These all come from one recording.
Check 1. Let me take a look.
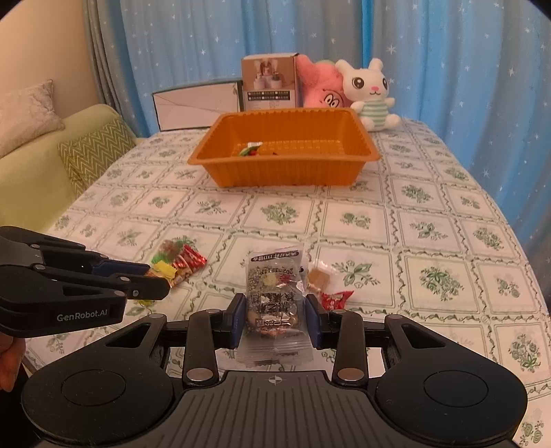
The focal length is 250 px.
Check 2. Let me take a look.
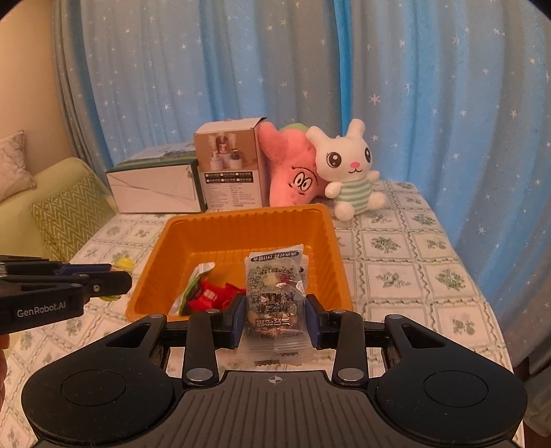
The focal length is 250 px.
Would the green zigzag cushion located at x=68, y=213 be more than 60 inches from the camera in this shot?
no
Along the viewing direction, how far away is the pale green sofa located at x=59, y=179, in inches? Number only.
38.2
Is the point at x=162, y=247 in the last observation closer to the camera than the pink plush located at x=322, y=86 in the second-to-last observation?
yes
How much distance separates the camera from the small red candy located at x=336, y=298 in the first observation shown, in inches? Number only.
8.7
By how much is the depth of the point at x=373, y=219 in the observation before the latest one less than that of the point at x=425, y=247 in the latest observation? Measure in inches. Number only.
3.6
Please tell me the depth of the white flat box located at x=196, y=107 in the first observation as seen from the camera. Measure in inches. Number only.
24.1
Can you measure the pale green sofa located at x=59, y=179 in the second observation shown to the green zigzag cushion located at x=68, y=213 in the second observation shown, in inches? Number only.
9.3
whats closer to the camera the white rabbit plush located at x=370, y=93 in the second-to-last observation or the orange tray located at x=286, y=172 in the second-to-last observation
orange tray
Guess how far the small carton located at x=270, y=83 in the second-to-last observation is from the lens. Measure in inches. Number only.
21.8
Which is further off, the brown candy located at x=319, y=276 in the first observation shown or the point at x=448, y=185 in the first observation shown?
point at x=448, y=185 in the first observation shown
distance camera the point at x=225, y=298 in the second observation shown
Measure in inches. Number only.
13.3
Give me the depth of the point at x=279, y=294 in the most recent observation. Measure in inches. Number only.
5.6
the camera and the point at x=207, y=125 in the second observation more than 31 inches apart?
no
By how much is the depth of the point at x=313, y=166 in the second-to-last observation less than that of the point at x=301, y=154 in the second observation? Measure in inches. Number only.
5.9
